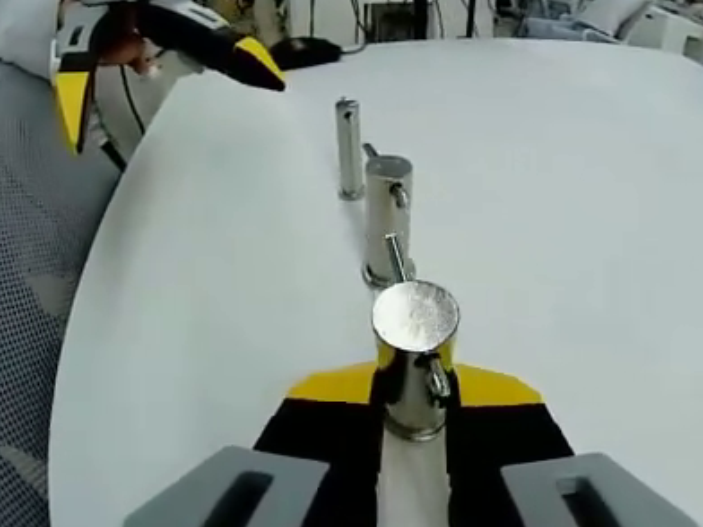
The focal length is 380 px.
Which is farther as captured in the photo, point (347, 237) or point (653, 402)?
point (347, 237)

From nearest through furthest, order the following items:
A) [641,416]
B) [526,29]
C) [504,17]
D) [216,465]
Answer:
[216,465], [641,416], [526,29], [504,17]

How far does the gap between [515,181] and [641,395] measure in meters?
0.169

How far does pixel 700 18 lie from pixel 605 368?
502.9 cm

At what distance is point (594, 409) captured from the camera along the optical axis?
5.05 inches

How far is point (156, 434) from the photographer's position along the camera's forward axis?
5.42 inches

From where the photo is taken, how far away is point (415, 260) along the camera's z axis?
19.9cm

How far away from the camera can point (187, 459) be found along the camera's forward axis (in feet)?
0.428

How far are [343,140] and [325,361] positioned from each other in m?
0.124

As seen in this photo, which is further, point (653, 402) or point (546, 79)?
point (546, 79)

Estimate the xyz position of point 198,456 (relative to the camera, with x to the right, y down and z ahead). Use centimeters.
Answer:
(-6.4, 8.0, 13.2)

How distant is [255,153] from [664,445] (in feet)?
1.076

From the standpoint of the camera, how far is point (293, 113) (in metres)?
0.344

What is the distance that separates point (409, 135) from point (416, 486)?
10.28 inches

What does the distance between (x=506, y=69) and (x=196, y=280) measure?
0.454m

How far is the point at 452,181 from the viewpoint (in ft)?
0.811

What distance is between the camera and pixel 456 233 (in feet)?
0.694

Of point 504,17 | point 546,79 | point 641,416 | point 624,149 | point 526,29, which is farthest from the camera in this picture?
point 504,17

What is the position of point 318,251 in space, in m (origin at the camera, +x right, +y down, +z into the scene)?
(-0.018, -0.006, 0.210)

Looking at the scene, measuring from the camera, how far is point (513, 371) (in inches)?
5.84

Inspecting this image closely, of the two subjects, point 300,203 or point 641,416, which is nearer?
point 641,416

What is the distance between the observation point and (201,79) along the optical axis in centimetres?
45.9

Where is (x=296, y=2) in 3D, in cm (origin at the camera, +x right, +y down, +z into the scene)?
(-31.8, -129.2, 158.0)
